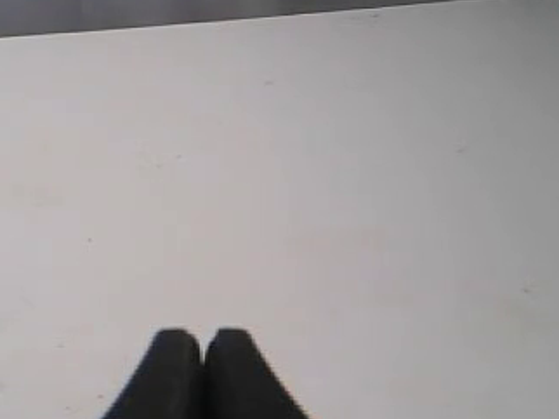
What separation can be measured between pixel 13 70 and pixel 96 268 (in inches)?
10.10

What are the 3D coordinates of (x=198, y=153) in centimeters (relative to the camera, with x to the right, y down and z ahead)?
(-4.9, -3.4, 51.3)

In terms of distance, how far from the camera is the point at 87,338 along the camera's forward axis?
38.6cm

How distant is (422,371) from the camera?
36.7 cm

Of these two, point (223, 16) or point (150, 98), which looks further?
point (223, 16)

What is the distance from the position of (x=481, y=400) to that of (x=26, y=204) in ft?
0.872

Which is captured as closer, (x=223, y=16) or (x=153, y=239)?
(x=153, y=239)

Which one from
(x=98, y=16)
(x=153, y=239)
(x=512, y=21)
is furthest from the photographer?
(x=98, y=16)

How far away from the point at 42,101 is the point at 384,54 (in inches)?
9.51

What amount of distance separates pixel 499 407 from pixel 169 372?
0.276 meters

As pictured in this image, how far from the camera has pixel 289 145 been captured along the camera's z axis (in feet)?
1.704

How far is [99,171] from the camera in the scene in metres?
0.500

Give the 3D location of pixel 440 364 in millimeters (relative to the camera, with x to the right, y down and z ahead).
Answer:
(67, 65, 371)

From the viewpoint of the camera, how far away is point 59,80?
600 mm

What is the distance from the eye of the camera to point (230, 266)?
426 millimetres

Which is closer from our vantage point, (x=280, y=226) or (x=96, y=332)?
(x=96, y=332)

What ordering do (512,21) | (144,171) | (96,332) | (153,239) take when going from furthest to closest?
(512,21), (144,171), (153,239), (96,332)

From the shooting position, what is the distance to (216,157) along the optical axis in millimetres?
511

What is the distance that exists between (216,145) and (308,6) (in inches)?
12.85

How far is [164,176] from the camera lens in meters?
0.495

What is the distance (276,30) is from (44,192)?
25.3cm

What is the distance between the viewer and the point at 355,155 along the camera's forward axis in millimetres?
506

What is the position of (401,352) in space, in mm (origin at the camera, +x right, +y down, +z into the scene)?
(52, 61, 376)
